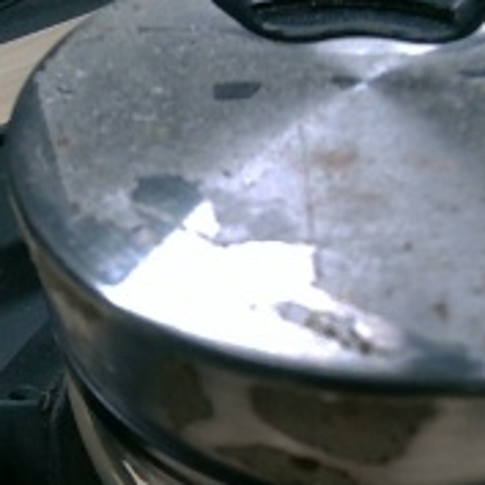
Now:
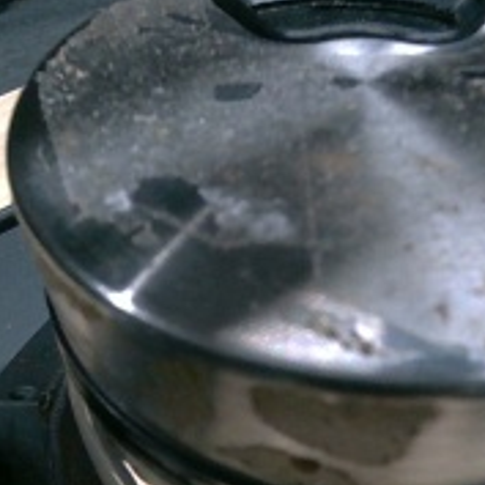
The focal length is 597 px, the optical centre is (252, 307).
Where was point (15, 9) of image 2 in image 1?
out of view
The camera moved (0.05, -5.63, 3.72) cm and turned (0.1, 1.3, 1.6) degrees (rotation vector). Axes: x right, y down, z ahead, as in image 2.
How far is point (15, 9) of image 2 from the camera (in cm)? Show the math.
Match in image 1: out of view, so can't triangulate
Depth by eye ≈ 192.5 cm
